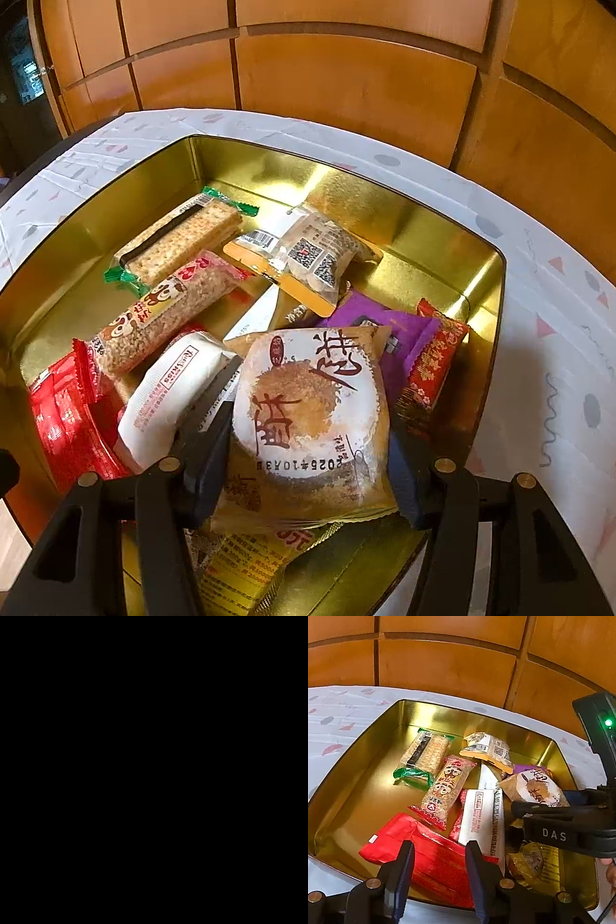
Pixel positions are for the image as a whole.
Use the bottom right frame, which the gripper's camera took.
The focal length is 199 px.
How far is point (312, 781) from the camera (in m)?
0.24
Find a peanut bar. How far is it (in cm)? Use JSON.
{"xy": [447, 787], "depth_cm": 21.3}
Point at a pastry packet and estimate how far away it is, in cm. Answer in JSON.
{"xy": [536, 789], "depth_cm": 19.8}
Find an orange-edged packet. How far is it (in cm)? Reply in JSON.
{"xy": [489, 750], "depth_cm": 25.7}
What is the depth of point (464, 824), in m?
0.20
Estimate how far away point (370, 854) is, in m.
0.17
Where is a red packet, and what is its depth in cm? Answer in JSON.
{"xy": [392, 845], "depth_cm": 17.8}
